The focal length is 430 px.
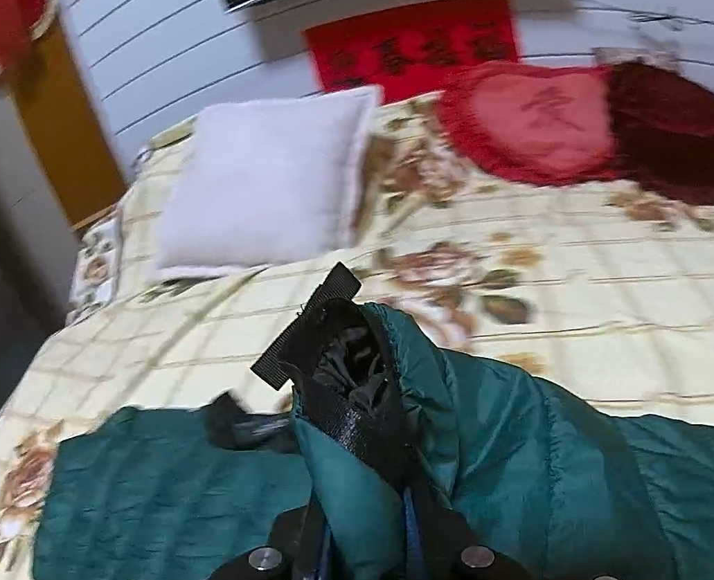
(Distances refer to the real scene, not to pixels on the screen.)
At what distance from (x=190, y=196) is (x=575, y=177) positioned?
2.502 ft

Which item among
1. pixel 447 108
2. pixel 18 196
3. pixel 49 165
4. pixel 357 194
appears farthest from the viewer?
pixel 18 196

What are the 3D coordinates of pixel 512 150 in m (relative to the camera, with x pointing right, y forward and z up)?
(0.324, 0.841, 0.308)

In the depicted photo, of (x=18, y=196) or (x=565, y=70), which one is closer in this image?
(x=565, y=70)

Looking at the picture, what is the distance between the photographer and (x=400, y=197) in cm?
85.0

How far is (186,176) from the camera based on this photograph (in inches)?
31.35

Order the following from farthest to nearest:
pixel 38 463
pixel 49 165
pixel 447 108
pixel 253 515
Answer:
pixel 49 165, pixel 447 108, pixel 38 463, pixel 253 515

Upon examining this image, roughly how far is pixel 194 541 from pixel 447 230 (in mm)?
617

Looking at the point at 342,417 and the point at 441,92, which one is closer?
the point at 342,417

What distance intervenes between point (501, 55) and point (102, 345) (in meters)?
1.040

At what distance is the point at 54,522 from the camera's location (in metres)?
0.278

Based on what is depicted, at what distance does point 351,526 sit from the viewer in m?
0.081

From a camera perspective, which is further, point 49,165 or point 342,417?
point 49,165

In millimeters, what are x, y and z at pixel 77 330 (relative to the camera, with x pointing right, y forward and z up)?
(-557, 723, -57)

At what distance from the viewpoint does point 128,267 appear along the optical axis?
90.1 cm

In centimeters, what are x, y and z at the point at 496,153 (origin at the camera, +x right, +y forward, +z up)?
(29.5, 86.4, 30.4)

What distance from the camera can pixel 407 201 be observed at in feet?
2.755

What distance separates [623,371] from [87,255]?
1076 millimetres

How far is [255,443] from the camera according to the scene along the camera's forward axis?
33.1cm

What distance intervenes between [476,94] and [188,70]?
28.55 inches

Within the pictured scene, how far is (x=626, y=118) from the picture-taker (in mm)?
755

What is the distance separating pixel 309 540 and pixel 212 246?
2.370ft

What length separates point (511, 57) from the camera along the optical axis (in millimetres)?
867
